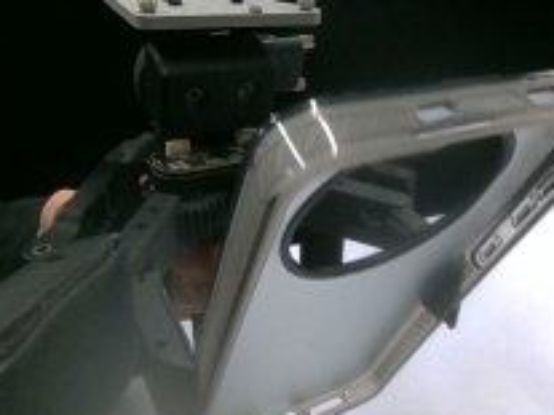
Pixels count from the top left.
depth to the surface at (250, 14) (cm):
19.0
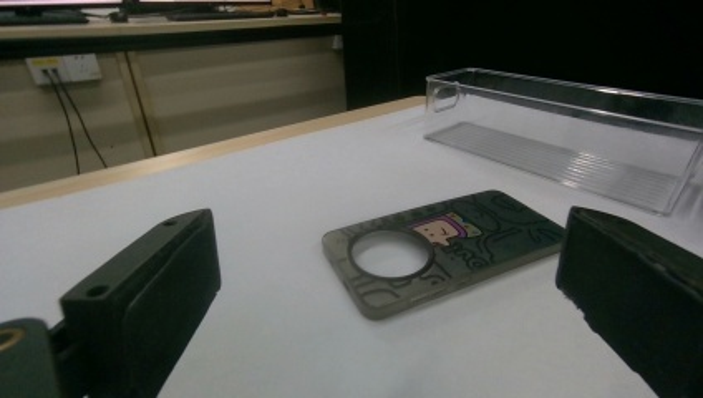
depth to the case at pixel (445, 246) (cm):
23.7
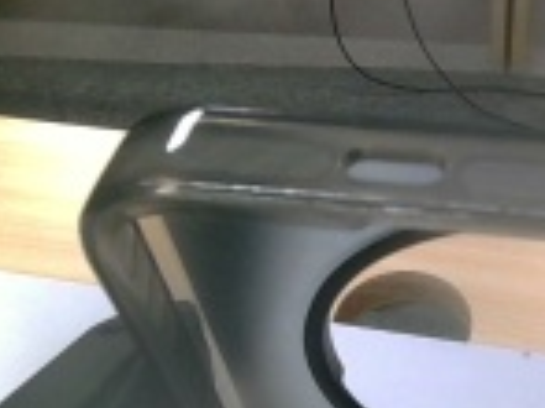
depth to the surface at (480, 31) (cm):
161.2
